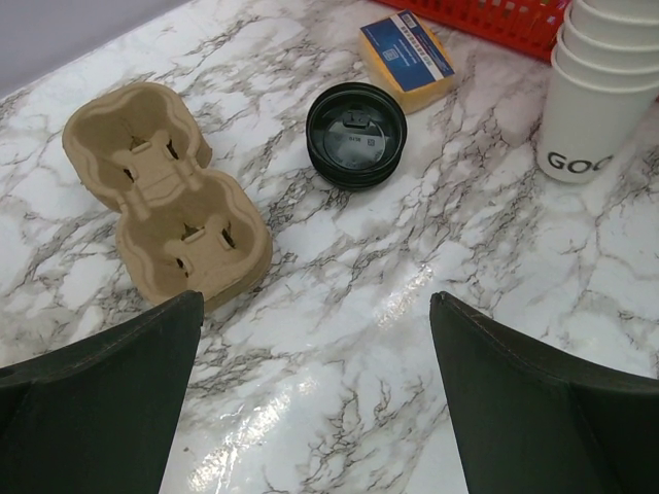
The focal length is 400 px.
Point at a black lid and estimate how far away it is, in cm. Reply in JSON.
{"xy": [355, 122], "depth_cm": 37.8}
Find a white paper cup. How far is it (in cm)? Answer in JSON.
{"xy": [589, 120], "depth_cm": 32.4}
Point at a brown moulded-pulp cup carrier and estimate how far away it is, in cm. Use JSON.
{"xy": [191, 232], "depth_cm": 35.2}
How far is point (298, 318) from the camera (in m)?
0.35
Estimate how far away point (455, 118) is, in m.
0.43
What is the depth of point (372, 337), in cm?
34.8
